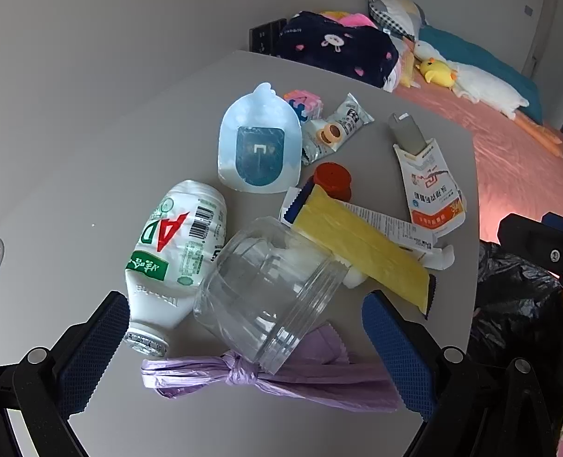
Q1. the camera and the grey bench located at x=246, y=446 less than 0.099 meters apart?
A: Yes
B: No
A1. B

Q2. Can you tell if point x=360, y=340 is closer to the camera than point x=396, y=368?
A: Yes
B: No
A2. B

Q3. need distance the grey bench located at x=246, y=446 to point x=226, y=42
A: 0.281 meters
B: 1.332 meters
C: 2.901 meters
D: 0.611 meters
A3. D

